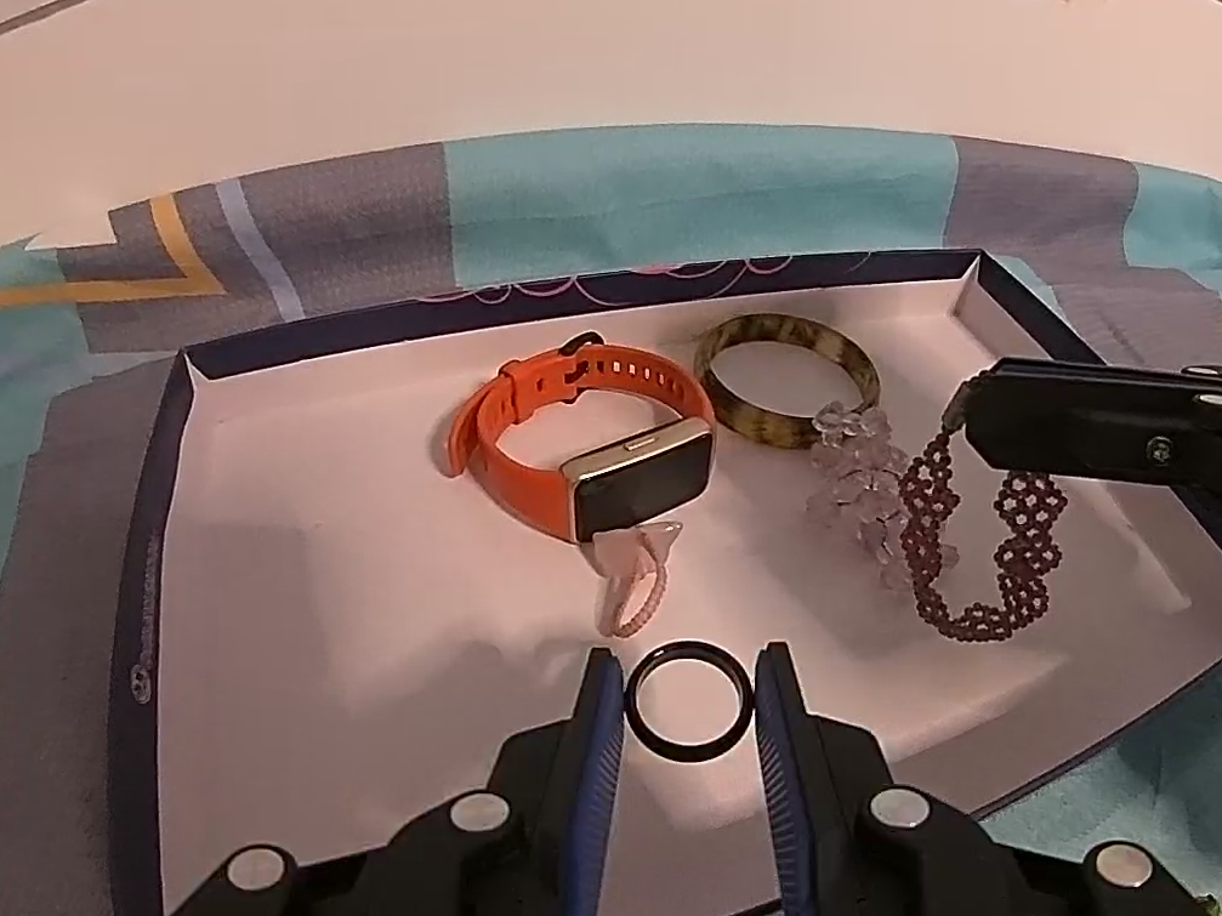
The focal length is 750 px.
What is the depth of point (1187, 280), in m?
0.375
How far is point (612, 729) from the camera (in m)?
0.103
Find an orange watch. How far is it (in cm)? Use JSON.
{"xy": [653, 471], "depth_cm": 18.8}
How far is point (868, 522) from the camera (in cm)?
19.8
